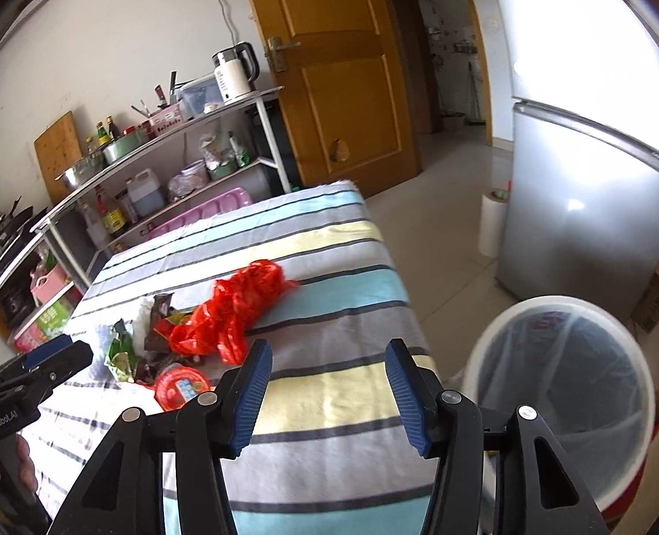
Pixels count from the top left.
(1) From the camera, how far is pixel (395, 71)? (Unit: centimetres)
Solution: 119.2 cm
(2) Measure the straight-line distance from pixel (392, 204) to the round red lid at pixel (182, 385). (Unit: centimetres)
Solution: 138.1 cm
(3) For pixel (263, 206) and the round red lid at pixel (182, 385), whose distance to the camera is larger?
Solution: pixel (263, 206)
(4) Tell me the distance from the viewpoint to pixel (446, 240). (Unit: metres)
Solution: 1.083 m
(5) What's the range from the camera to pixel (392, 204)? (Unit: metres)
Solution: 1.402 m
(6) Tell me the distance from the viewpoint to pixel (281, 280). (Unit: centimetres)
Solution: 23.7 cm
